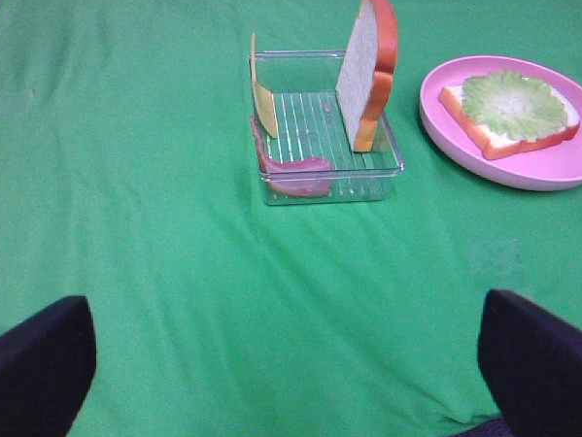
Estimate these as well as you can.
[request] Looking at this photo, what's the depth of the spot at pixel [459, 178]? A rough figure will do.
[reply] 50 cm.
[request] Say the depth of the spot at pixel [478, 7]. A rough figure will do.
[reply] 72 cm.
[request] Could you estimate how far the spot at pixel [238, 50] is from the camera? A rough figure will do.
[reply] 61 cm.
[request] What's the depth to the spot at pixel [56, 357]? A rough figure will do.
[reply] 10 cm.
[request] What is the depth value of the spot at pixel [195, 133]? A rough figure will do.
[reply] 51 cm.
[request] Estimate the distance that separates the spot at pixel [195, 133] and the spot at pixel [528, 413]. A rough figure will do.
[reply] 46 cm.
[request] Work out which of the spot at pixel [528, 413] and the spot at pixel [121, 42] is closer to the camera.
[reply] The spot at pixel [528, 413].
